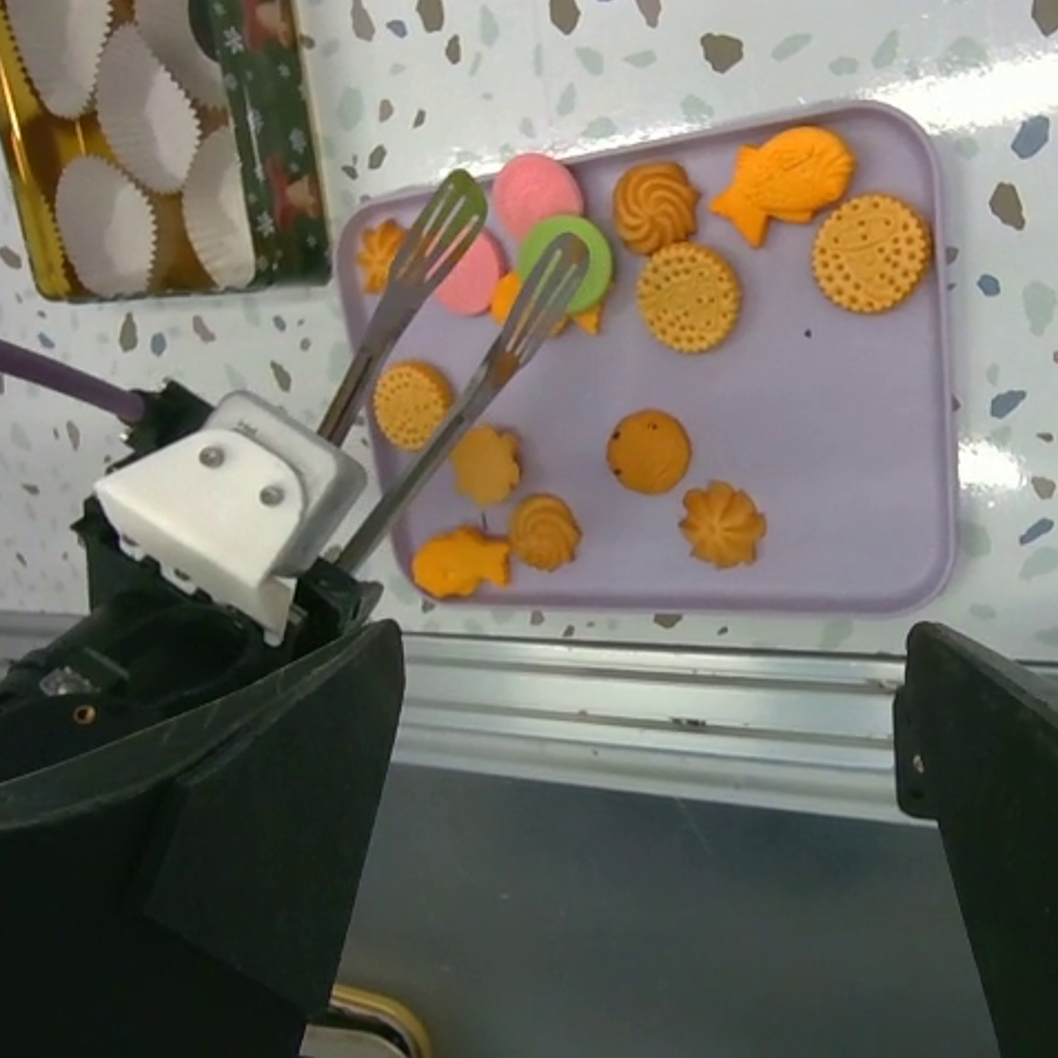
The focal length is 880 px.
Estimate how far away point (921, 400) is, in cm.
37.6
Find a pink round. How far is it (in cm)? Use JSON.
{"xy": [533, 194], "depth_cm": 39.9}
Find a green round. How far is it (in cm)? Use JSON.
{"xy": [599, 262], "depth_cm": 39.4}
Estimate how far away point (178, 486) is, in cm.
23.1
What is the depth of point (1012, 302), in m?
0.35
